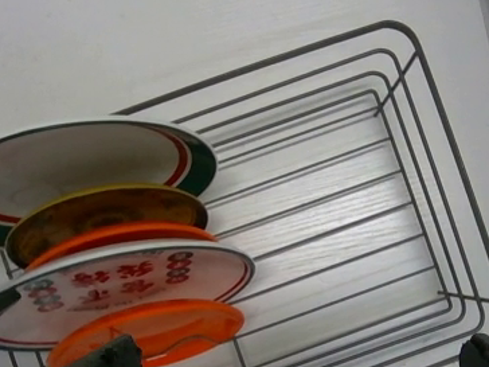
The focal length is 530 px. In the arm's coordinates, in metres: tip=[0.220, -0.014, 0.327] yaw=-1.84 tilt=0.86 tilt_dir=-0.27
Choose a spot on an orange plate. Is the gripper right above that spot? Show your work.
Orange plate: at (129, 231)
Going straight down, the gripper lands at: (302, 295)
Gap right in the image ≈ -0.113 m
Gap up in the image ≈ 0.049 m
Image right, in the arm's axes = (cos(yaw), sin(yaw)) = (cos(-1.84), sin(-1.84)) = (-0.266, -0.964)
Image up, in the arm's axes = (-sin(yaw), cos(yaw)) = (0.964, -0.266)
Move = gap right · image right + gap up · image up = -0.113 · (-0.266, -0.964) + 0.049 · (0.964, -0.266) = (0.077, 0.096) m
Goal = tip + move = (0.220, -0.014) + (0.077, 0.096) = (0.297, 0.082) m
Length of the move = √(0.077² + 0.096²) = 0.123 m
Lined up (within 0.02 m)? 0.123 ≥ 0.02, so no
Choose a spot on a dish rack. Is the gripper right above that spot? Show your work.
Dish rack: at (341, 187)
Going straight down, the gripper lands at: (302, 295)
Gap right in the image ≈ 0.037 m
Gap up in the image ≈ 0.098 m
Image right, in the arm's axes = (cos(yaw), sin(yaw)) = (cos(-1.84), sin(-1.84)) = (-0.266, -0.964)
Image up, in the arm's axes = (-sin(yaw), cos(yaw)) = (0.964, -0.266)
Move = gap right · image right + gap up · image up = 0.037 · (-0.266, -0.964) + 0.098 · (0.964, -0.266) = (0.085, -0.062) m
Goal = tip + move = (0.220, -0.014) + (0.085, -0.062) = (0.305, -0.076) m
Length of the move = √(0.085² + (-0.062)²) = 0.105 m
Lined up (within 0.02 m)? 0.105 ≥ 0.02, so no
